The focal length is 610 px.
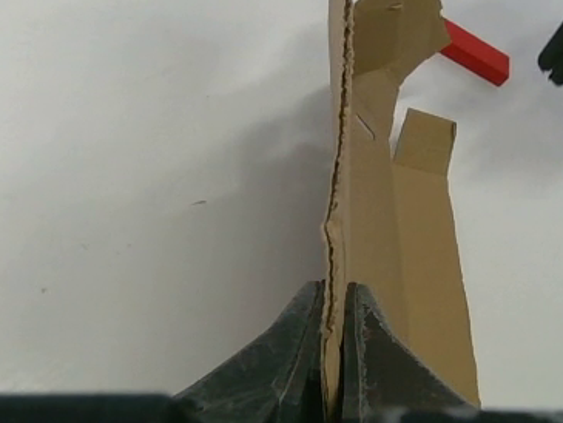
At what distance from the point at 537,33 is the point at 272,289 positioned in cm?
42.0

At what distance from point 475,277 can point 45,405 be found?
0.39 m

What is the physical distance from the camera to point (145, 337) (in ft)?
0.97

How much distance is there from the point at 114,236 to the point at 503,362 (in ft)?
0.81

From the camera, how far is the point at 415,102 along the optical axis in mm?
454

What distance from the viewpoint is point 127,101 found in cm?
35.4

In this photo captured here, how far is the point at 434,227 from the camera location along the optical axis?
0.39 m

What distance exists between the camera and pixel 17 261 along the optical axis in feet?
0.95

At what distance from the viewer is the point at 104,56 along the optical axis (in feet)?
1.19

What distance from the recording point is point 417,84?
1.520 ft

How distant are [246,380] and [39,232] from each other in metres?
0.24

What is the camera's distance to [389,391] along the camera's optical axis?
0.08 meters

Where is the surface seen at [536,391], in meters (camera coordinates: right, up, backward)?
(0.163, -0.116, -0.368)

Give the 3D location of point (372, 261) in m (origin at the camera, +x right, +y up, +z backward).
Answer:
(0.053, -0.029, -0.345)

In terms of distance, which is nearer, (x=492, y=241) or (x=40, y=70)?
(x=40, y=70)

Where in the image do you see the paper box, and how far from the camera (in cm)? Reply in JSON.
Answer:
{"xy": [421, 266], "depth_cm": 37.3}

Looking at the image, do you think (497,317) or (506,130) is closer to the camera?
(497,317)
